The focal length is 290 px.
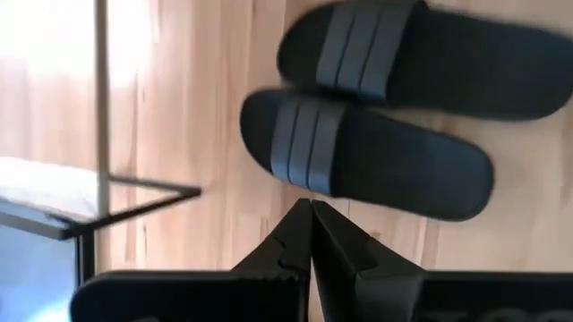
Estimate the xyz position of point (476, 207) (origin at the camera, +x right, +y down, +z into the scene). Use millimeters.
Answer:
(167, 39, 255)

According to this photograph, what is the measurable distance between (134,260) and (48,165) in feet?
0.820

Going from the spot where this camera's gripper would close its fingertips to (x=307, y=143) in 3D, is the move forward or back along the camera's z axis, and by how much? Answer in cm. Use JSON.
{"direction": "forward", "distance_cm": 16.5}

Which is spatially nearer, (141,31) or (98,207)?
(141,31)

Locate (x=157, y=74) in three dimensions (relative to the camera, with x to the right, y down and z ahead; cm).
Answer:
(-18.7, -12.7, 41.1)

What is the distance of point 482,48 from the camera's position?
24.3 cm

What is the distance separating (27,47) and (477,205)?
72.0 cm

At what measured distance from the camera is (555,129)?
0.255 metres

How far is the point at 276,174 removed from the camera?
0.299 meters

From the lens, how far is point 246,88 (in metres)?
0.362

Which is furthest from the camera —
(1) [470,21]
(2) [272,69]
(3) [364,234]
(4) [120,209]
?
(4) [120,209]

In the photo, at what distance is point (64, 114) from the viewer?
0.492m

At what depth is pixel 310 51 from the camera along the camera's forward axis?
0.288 m

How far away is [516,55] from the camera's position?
9.26 inches

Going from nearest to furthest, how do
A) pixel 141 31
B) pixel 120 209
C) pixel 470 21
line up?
pixel 470 21
pixel 141 31
pixel 120 209

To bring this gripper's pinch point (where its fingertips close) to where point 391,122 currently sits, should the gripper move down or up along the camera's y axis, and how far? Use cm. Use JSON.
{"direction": "up", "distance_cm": 5.8}

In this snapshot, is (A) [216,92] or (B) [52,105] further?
(B) [52,105]

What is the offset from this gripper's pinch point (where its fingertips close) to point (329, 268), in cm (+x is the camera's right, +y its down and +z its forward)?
(0.1, 0.9, -3.2)

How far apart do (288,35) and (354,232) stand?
27.1 cm

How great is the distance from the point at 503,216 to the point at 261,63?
0.304 m

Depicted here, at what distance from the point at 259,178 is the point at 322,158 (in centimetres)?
12.2

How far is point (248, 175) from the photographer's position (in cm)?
37.5

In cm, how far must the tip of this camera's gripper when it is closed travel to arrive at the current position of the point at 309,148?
16.9

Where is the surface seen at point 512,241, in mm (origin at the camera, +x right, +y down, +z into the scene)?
(216, 75, 276)

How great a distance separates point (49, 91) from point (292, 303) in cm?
63.8

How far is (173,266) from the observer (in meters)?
0.439

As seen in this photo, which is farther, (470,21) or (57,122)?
(57,122)
